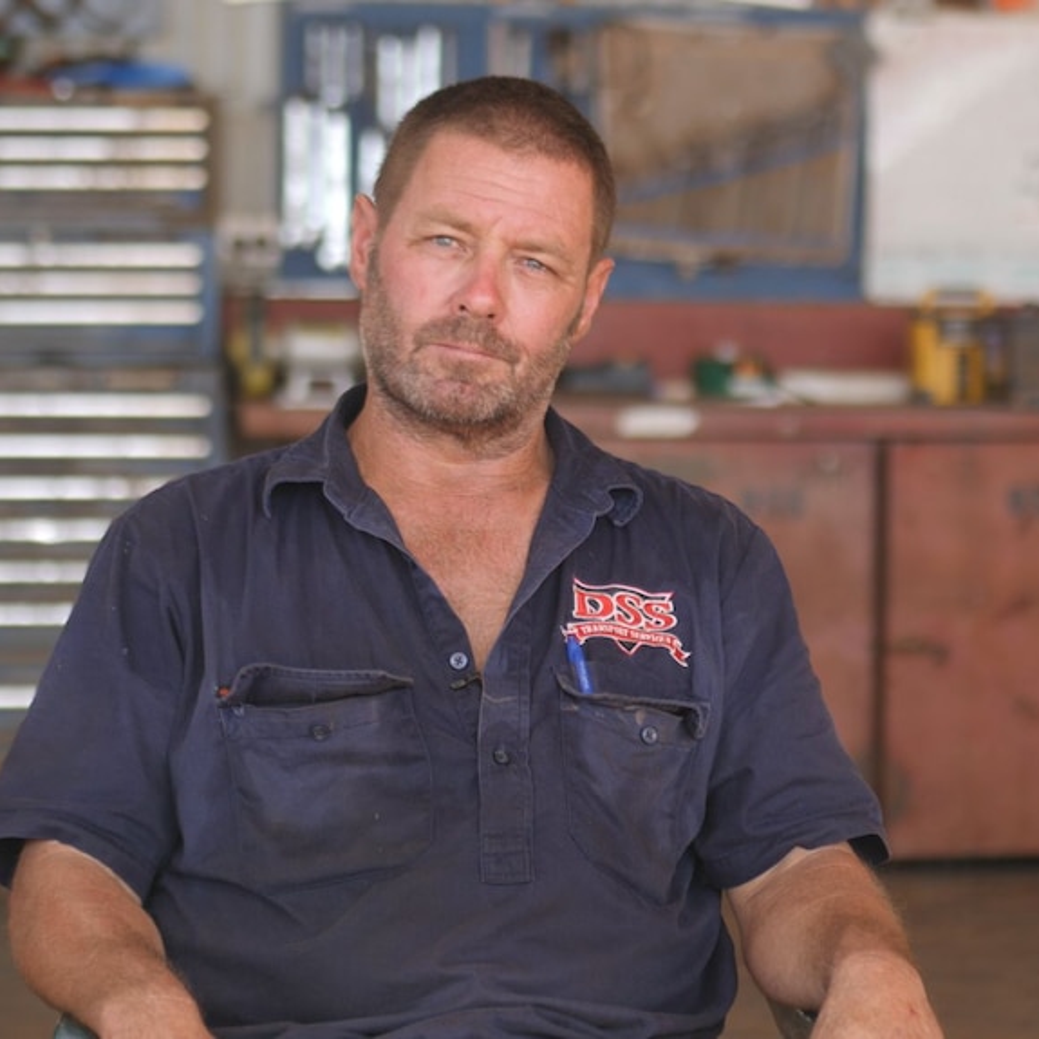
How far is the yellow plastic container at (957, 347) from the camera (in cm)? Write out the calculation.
Endpoints: (952, 288), (952, 405)
Real size: about 27.3 cm
Apparent size = 405 - 288 = 117 px
Focal length: about 2130 px
Distance from the camera = focal length * real size / apparent size = 2130 * 27.3 / 117 = 497.0 cm
